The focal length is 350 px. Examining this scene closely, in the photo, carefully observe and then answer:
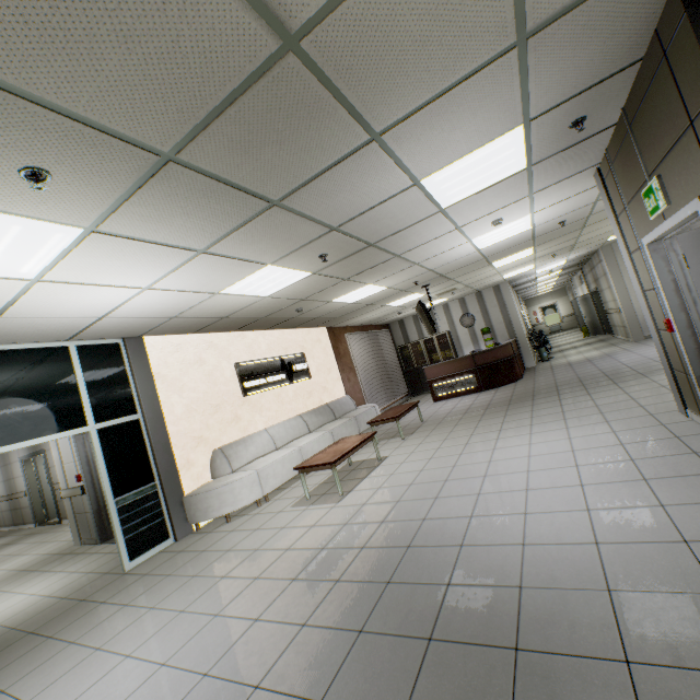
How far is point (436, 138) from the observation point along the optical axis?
2799 millimetres

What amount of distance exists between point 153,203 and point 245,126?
0.97m

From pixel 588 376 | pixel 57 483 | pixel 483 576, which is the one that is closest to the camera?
pixel 483 576

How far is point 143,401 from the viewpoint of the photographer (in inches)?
218

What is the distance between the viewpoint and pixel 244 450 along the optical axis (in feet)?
21.8

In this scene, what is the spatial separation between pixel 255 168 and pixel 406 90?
113cm

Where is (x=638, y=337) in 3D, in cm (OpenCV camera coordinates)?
(937, -41, 1138)

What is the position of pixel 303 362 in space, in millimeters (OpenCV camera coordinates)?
(-1241, 336, 9344)

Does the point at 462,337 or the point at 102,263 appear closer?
the point at 102,263

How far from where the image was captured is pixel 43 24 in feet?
4.34

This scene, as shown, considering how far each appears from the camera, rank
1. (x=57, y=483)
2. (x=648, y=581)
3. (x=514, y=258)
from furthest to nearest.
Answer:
(x=57, y=483), (x=514, y=258), (x=648, y=581)

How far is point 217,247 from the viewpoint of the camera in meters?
3.52

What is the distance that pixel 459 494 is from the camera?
4020 mm

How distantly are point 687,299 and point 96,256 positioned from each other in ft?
18.6

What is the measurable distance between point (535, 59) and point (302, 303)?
205 inches

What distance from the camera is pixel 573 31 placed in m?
2.13

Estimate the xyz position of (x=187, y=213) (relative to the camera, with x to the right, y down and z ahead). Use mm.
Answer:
(-1298, -1088, 2797)

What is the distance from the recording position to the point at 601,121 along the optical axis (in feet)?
10.9

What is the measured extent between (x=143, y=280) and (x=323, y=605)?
3557 mm

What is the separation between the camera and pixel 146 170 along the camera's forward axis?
2203 millimetres

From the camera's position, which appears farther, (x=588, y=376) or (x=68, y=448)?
(x=588, y=376)

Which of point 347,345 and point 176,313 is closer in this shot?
point 176,313

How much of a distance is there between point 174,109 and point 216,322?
484cm
